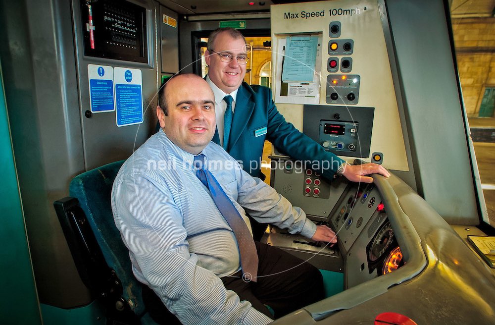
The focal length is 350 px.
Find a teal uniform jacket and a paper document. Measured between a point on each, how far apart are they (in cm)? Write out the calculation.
Teal uniform jacket: pixel (273, 130), depth ≈ 138.0 cm
Paper document: pixel (300, 59), depth ≈ 130.6 cm
Difference across the image ≈ 27.1 cm
Depth difference = 138.0 - 130.6 = 7.4 cm
Total distance = sqrt(difference across the image^2 + depth difference^2) = sqrt(27.1^2 + 7.4^2) = 28.1 cm
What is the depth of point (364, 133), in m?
1.270
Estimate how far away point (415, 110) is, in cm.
115.5
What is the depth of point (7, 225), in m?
1.039
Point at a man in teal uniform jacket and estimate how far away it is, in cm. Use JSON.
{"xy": [261, 115], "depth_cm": 135.0}
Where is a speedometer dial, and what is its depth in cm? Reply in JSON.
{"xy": [381, 242], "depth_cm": 94.4}
